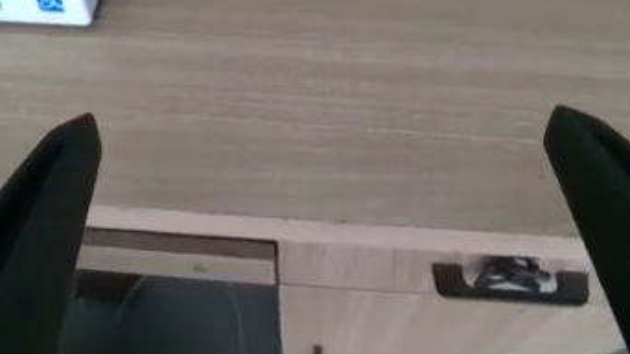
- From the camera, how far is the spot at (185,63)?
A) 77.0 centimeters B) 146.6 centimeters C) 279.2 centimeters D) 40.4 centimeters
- D
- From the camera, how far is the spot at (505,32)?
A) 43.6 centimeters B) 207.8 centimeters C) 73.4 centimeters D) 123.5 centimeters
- A
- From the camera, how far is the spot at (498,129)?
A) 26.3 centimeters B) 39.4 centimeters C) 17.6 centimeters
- B
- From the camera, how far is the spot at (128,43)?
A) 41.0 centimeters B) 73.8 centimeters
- A
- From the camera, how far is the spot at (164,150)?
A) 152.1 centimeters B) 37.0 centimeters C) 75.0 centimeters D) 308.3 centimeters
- B
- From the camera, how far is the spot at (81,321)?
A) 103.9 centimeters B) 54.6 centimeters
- A
